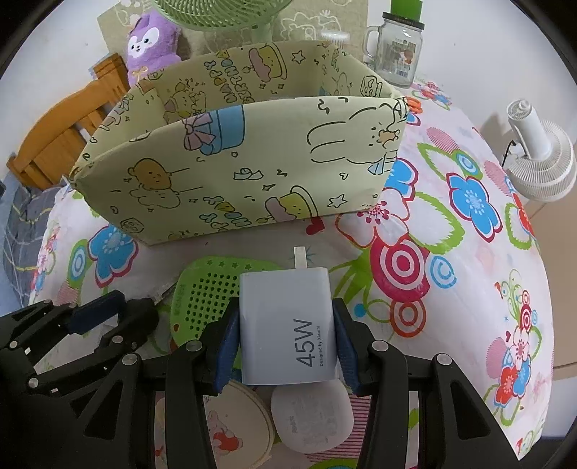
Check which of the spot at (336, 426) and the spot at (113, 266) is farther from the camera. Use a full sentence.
Checking the spot at (336, 426) against the spot at (113, 266), the farther from the camera turns out to be the spot at (113, 266).

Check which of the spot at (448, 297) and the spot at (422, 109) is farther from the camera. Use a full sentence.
Checking the spot at (448, 297) against the spot at (422, 109), the farther from the camera turns out to be the spot at (422, 109).

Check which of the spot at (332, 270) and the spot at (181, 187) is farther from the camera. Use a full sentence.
Checking the spot at (332, 270) against the spot at (181, 187), the farther from the camera turns out to be the spot at (332, 270).

